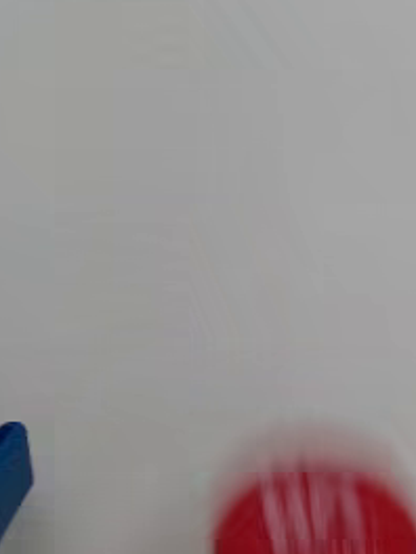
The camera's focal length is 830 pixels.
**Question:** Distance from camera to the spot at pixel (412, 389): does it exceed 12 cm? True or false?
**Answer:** true

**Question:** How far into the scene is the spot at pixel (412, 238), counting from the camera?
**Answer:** Somewhere near 21 cm.

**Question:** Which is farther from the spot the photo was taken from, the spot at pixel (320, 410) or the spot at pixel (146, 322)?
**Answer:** The spot at pixel (320, 410) is the farther one.

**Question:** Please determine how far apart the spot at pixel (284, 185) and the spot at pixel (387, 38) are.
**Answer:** I get 4 cm.

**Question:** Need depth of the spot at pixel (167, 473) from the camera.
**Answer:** Somewhere near 20 cm.

